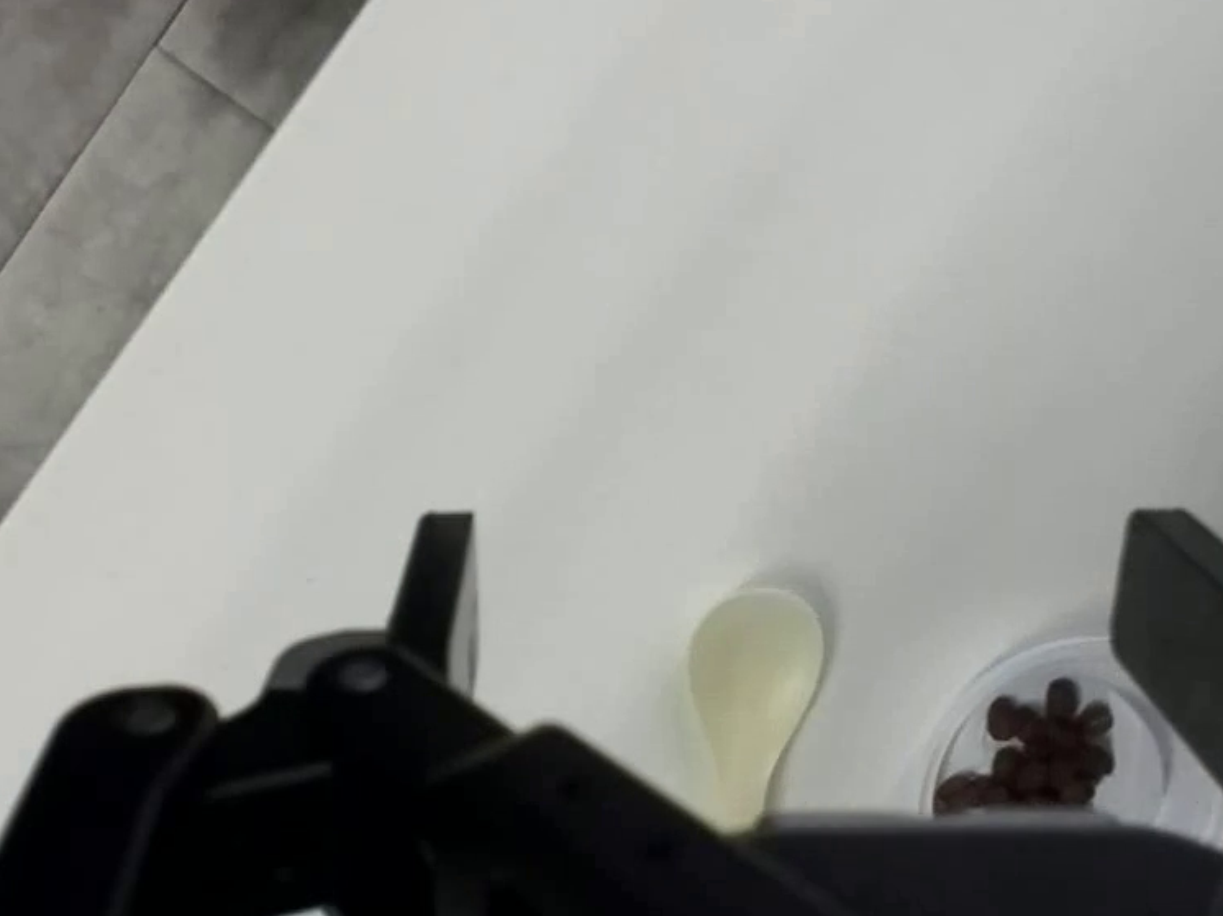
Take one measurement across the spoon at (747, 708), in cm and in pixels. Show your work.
True size ≈ 3.0 cm
Opposite edges: (694, 708), (807, 708)
Apparent size = 807 - 694 = 113 px
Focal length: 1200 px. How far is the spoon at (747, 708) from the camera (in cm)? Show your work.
Depth = focal length · true size / apparent size = 1200 · 3.0 / 113 = 31.9 cm
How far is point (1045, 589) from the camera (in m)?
0.324
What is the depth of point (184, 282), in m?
0.280
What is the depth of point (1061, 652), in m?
0.327
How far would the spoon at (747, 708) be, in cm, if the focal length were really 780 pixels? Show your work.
Depth = focal length · true size / apparent size = 780 · 3.0 / 113 = 20.7 cm
